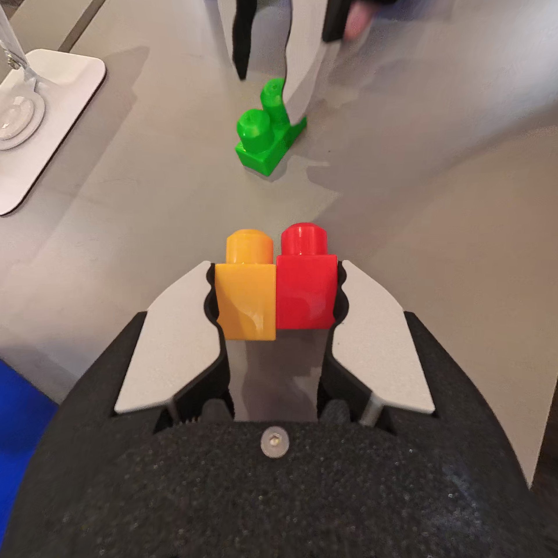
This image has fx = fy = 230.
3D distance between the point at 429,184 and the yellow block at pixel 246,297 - 16.6 cm
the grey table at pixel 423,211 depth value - 17.5 cm
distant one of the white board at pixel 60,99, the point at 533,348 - the white board at pixel 60,99
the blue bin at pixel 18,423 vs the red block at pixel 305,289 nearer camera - the red block
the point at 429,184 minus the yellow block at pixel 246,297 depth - 6.2 cm
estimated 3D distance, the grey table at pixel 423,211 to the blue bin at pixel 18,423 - 31.8 cm
